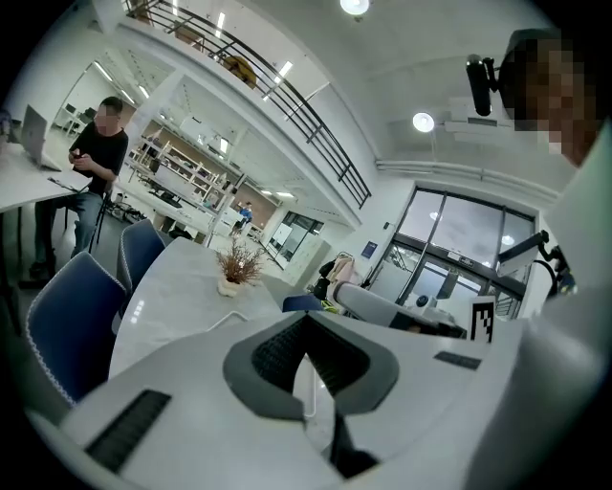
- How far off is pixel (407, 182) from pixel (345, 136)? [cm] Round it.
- About 230cm, straight-line.
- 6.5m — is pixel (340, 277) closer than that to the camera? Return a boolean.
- True
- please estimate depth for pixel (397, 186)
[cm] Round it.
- 390cm, roughly.
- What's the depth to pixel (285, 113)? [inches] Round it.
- The camera is 90in from pixel (285, 113).
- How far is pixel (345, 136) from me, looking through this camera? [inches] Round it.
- The camera is 133in from pixel (345, 136).
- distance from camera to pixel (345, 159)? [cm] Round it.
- Estimated at 355cm.
